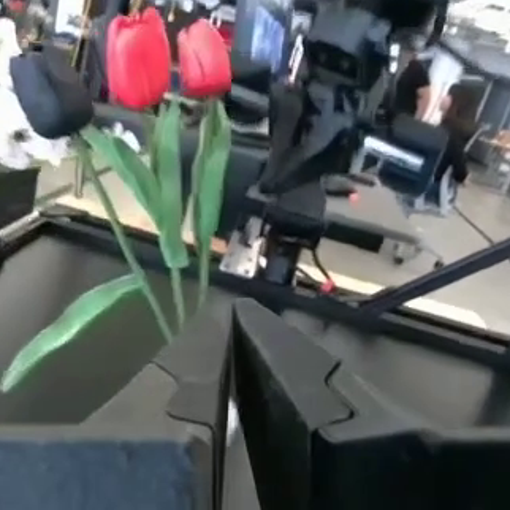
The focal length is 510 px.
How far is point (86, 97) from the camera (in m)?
0.25
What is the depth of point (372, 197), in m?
1.28
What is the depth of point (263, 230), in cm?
75.1
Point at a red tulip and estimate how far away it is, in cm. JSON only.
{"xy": [137, 32], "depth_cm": 25.0}
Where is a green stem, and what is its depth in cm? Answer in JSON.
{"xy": [83, 148], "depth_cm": 27.6}
